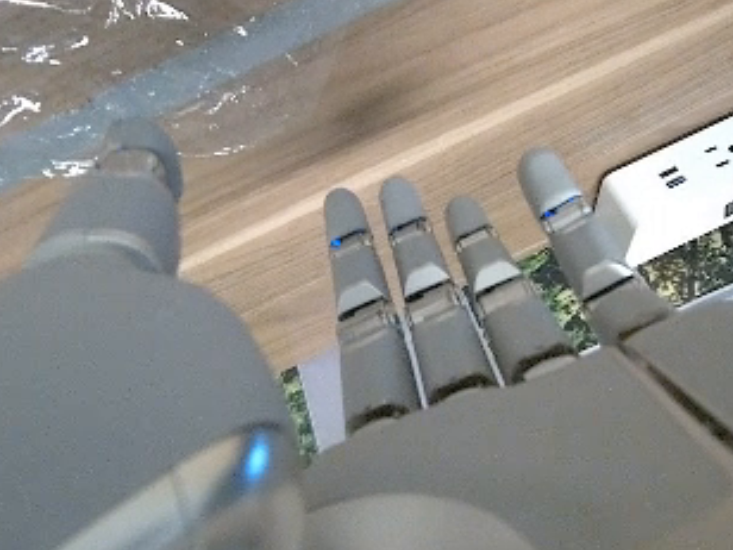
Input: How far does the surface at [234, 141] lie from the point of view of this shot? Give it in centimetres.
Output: roughly 24.0 cm
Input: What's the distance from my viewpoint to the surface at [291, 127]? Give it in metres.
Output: roughly 0.243 m
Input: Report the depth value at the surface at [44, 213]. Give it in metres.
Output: roughly 0.237 m
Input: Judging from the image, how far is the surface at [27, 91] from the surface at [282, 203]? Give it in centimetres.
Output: roughly 12.0 cm
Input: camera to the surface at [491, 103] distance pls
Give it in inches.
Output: roughly 10.8 in
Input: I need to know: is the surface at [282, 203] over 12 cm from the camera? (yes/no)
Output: yes
